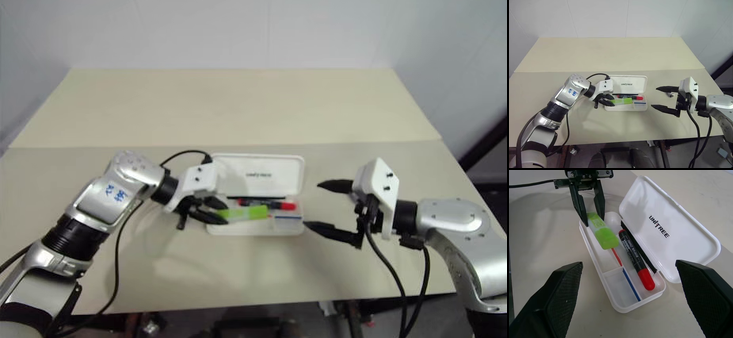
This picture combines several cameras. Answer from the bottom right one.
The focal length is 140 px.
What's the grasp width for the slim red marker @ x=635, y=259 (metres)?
0.017 m
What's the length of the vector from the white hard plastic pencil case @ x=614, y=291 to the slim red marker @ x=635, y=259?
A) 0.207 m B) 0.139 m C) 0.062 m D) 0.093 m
C
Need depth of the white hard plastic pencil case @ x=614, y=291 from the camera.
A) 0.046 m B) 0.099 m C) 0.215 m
C
